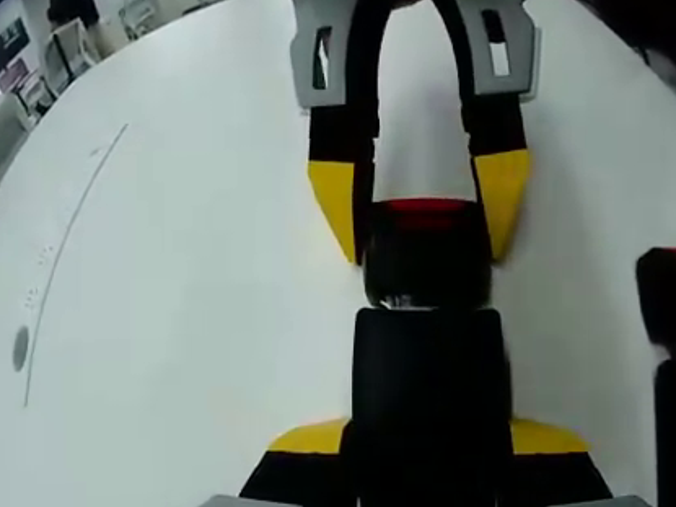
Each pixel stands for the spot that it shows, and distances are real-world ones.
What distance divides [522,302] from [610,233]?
67 mm

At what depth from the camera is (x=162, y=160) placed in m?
0.253

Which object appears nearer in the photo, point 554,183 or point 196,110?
point 554,183

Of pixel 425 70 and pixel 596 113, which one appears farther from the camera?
pixel 425 70

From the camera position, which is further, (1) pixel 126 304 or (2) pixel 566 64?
(2) pixel 566 64

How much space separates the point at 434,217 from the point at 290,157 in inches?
4.61

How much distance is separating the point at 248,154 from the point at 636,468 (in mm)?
280

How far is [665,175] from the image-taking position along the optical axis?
143 millimetres

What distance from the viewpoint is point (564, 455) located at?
0.197 ft

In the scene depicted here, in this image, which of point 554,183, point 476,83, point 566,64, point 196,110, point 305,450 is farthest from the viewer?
point 196,110

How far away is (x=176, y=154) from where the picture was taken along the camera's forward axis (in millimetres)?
251

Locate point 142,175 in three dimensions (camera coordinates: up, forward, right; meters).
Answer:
(0.063, 0.251, -0.168)

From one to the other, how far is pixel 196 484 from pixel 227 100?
282mm

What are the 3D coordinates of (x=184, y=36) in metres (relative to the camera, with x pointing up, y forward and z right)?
(0.347, 0.451, -0.278)

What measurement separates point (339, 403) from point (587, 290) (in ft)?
0.399

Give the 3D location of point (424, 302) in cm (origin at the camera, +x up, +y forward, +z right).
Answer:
(-1.8, 12.5, 3.2)

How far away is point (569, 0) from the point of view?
30.5 cm

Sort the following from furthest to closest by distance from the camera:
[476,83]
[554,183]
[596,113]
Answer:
[596,113]
[554,183]
[476,83]

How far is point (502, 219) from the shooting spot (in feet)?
0.404

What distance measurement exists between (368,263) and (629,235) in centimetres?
13.9

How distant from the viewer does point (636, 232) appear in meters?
0.132

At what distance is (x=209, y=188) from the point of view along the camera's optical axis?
0.217m

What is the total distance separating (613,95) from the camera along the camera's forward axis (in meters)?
0.188
